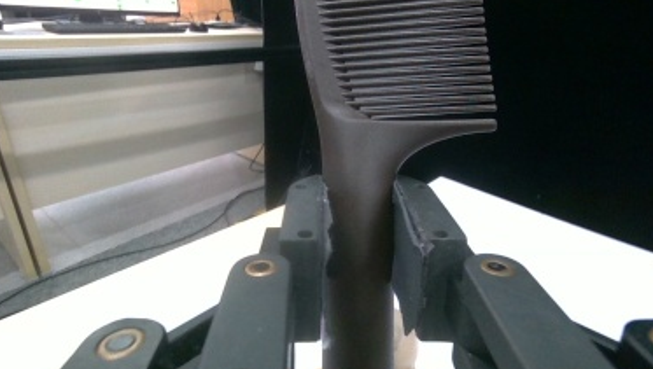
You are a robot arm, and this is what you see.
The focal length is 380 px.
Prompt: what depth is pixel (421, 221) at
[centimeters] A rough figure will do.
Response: 8 centimetres.

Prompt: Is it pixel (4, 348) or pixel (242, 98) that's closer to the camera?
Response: Pixel (4, 348).

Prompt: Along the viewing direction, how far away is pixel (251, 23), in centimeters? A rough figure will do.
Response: 168 centimetres.

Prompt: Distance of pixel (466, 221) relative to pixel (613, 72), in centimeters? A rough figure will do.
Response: 38 centimetres.

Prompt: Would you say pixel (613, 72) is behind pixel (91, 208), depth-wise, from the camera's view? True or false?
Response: False.

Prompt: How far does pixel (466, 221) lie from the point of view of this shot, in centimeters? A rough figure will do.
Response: 39 centimetres.

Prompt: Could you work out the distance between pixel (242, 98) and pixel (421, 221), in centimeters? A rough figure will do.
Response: 154 centimetres.

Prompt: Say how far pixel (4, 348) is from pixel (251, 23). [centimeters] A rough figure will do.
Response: 166 centimetres.

